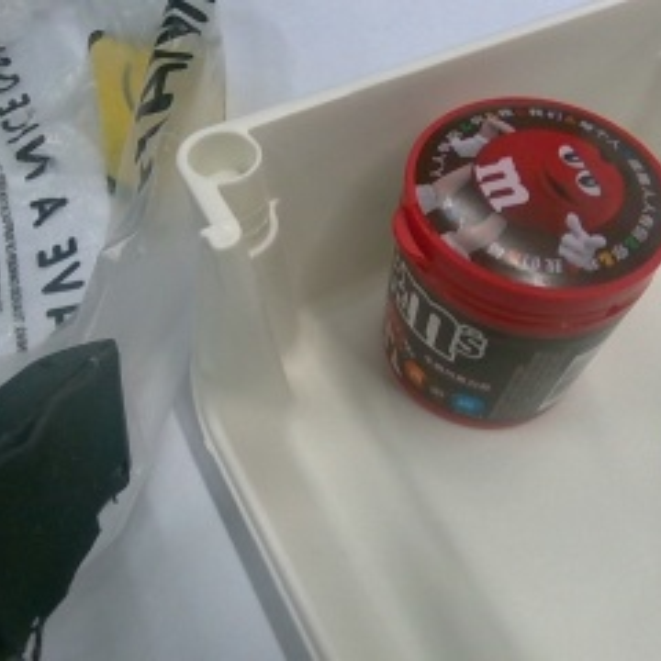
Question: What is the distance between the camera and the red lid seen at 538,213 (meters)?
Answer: The camera is 0.134 meters from the red lid seen at 538,213.

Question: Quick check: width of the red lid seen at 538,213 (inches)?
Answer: I'd put it at 2.4 inches.

